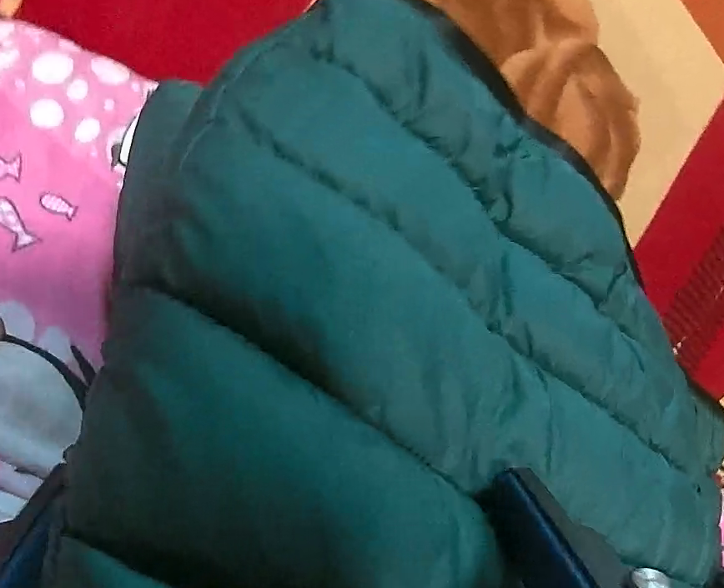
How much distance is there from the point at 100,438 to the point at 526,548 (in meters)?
0.084

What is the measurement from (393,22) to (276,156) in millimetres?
66

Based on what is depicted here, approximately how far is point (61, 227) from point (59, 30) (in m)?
0.131

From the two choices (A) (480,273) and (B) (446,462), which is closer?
(B) (446,462)

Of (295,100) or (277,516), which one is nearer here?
(277,516)

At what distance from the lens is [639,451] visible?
0.498 ft

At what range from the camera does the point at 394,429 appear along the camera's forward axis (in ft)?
0.313

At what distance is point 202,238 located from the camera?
8.8cm

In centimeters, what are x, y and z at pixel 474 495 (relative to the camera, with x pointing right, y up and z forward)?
(2.6, -4.3, 10.6)

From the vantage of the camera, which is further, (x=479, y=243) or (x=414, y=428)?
(x=479, y=243)

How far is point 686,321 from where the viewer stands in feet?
1.240

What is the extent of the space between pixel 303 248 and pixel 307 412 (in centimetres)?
3.1

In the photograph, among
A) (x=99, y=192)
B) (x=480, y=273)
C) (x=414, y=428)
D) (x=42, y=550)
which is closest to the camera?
(x=42, y=550)

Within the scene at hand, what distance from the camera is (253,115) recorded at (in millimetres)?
106

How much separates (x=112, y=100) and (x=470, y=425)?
0.183 m

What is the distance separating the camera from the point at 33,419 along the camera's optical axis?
10.5 cm

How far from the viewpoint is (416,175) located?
4.86 inches

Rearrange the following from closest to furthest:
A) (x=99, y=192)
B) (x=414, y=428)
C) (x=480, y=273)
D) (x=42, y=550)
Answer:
(x=42, y=550)
(x=414, y=428)
(x=480, y=273)
(x=99, y=192)

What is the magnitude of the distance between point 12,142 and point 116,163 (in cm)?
4.2

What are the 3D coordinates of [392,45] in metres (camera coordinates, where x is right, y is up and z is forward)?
(0.010, 0.069, 0.132)

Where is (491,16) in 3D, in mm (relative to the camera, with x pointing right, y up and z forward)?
(75, 154, 250)

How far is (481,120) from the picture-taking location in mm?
146

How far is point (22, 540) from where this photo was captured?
6.6 cm
